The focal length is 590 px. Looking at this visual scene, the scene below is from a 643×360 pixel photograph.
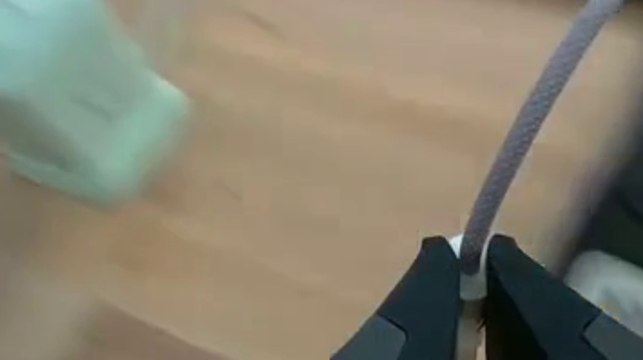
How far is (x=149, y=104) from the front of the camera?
13.38 inches

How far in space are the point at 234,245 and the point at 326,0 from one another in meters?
0.168

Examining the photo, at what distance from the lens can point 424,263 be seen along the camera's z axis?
92 millimetres

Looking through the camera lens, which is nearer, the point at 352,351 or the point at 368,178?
the point at 352,351

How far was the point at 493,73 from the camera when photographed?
31.1cm

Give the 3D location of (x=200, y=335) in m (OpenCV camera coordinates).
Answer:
(-0.053, 0.070, 0.279)

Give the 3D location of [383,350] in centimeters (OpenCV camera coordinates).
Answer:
(0.7, 1.9, 6.5)

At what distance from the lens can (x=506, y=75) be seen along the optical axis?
1.011ft

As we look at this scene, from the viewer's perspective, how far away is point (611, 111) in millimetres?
281

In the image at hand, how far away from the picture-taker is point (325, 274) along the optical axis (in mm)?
278

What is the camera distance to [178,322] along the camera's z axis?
28.5cm

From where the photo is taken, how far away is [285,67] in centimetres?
35.0

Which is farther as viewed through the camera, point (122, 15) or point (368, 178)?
point (122, 15)

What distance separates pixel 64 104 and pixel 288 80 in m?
0.114

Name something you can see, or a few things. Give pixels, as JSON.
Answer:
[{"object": "white USB cable", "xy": [564, 75]}]

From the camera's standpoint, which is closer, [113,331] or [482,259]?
[482,259]

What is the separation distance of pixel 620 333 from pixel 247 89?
0.303 m

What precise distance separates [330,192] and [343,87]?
0.067 metres
